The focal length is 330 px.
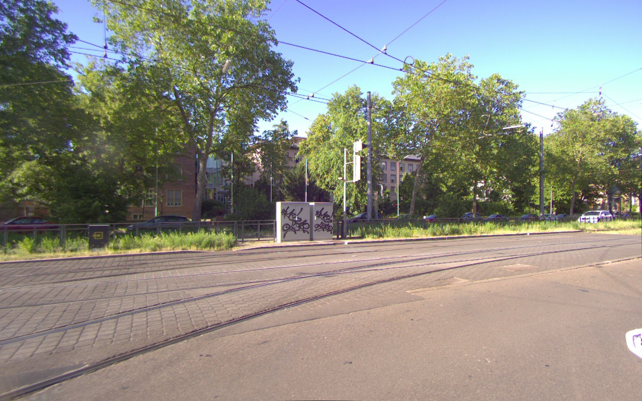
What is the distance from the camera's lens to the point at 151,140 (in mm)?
25602

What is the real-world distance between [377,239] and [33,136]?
19.2 metres

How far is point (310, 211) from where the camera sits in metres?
15.0

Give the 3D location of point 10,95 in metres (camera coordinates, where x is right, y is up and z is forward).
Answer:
(-14.99, 4.96, 15.75)

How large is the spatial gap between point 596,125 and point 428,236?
42765 millimetres

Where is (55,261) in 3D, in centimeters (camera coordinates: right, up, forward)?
(-742, -157, 910)

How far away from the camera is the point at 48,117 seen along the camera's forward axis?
59.0ft

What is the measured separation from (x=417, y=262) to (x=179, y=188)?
173 feet

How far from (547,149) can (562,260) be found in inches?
1807

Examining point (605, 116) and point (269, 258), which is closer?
point (269, 258)

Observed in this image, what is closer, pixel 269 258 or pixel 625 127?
pixel 269 258

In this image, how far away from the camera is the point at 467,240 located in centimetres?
1466

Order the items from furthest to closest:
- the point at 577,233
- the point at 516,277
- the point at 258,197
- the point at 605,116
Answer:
the point at 605,116 > the point at 258,197 > the point at 577,233 > the point at 516,277

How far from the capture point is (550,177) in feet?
170

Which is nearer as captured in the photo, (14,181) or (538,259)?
(538,259)

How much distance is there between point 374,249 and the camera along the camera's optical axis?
1183cm

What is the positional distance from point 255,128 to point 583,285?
23131 mm

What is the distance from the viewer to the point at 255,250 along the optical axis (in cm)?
1145

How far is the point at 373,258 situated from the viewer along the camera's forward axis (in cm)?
957

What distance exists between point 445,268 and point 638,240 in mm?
12817

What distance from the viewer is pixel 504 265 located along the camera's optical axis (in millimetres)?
8498

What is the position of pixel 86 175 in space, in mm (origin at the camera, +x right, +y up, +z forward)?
(-14117, 1550, 19569)

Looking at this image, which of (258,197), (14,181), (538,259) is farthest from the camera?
(14,181)
